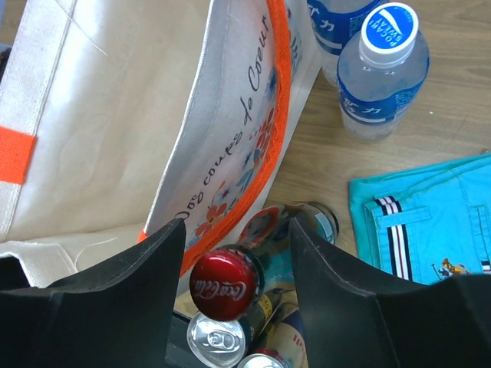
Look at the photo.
In the approach direction, what's the distance between the fingertips and the orange strap at pixel 16,143?
Answer: Around 3.4in
Tool tip moves 2in along its heading. Still short of the bottle at pixel 384,61 afterwards?
Answer: Yep
How far do the fingertips need to slide left or right to match up with the bag at pixel 104,77?
Answer: 4.5in left
What's the range from the camera to the bag at pixel 104,77?
Answer: Around 10.0in
What left-right shift would put the TCP in line with the bottle at pixel 384,61?
Answer: 3.5in right
Under 3.2in from my fingertips to the red cap?
Answer: Yep
Relative to the TCP, is the orange strap at pixel 16,143 off to the right?
Answer: Nope
